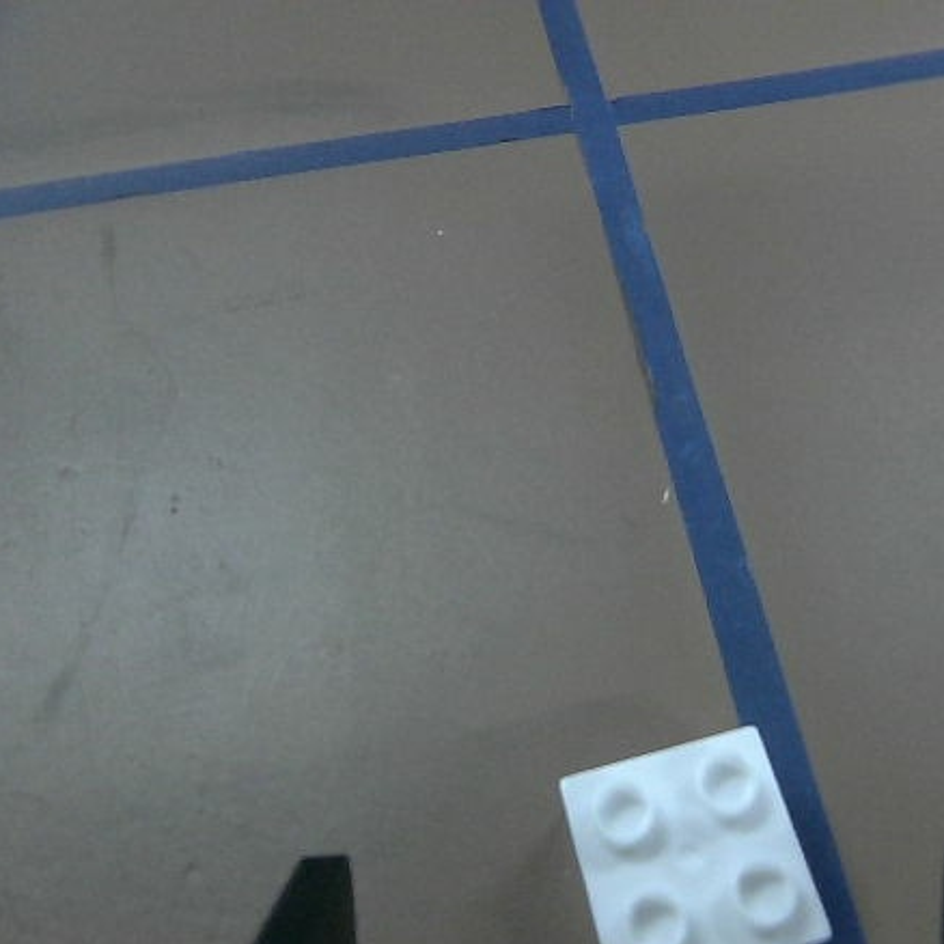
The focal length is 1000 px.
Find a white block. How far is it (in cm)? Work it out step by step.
Location: (686, 845)
Endpoints: (589, 894), (794, 835)
Size in the image = sqrt((794 - 589)^2 + (894 - 835)^2) = 213 px
Real size: about 3.1 cm
Distance = focal length * real size / size in the image = 1000 * 3.1 / 213 = 14.6 cm
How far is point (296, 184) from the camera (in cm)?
24.4
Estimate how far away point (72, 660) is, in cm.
18.6
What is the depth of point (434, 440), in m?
0.21
